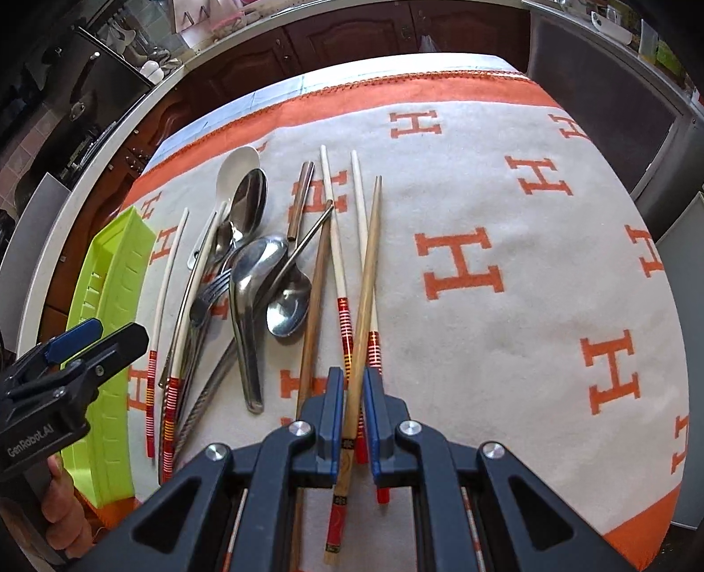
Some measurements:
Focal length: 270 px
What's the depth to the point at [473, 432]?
110 mm.
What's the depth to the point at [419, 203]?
173 mm.
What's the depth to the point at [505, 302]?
133 mm.
